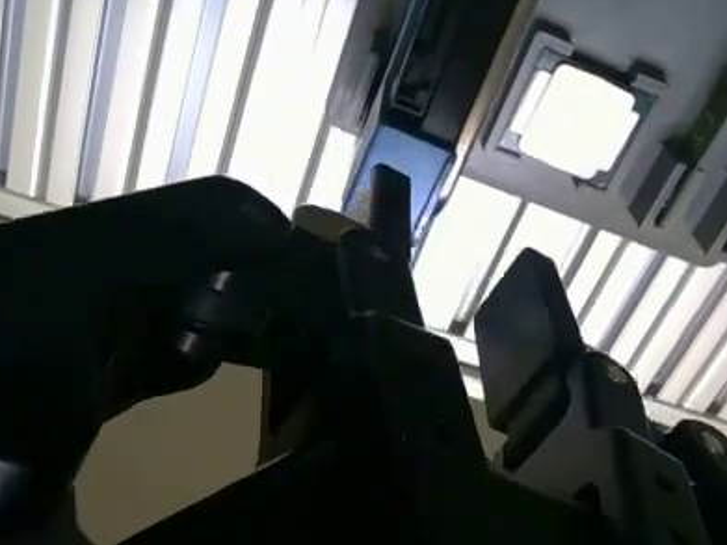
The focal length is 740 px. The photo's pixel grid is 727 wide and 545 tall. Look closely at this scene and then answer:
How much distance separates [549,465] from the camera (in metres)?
0.106

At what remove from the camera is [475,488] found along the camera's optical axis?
0.076 m

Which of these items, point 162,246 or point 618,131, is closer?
point 162,246

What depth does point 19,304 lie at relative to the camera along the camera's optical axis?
0.080 m

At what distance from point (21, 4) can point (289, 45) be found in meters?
0.115

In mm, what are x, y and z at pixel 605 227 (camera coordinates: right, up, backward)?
(116, 21, -344)

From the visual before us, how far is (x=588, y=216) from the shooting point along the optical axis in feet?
1.118

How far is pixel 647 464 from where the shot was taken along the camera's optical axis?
0.091 meters

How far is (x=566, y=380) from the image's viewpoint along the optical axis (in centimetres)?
11.8

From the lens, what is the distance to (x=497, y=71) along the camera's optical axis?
0.175 meters

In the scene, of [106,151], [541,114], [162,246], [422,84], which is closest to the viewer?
[162,246]

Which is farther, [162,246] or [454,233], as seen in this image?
[454,233]

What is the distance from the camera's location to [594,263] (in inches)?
14.28

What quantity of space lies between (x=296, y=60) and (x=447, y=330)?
6.16 inches

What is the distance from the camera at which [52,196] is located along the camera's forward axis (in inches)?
14.51

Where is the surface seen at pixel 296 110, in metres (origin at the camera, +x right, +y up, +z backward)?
(-0.030, 0.073, -0.337)

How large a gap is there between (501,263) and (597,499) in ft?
0.921

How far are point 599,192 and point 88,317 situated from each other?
0.945 ft

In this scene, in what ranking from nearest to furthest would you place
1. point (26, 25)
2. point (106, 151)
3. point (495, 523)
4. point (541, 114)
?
1. point (495, 523)
2. point (541, 114)
3. point (26, 25)
4. point (106, 151)

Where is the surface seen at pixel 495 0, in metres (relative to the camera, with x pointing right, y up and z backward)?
(0.030, 0.061, -0.163)

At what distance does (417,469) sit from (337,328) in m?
0.029

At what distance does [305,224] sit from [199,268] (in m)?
0.026

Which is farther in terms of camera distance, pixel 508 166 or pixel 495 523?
pixel 508 166
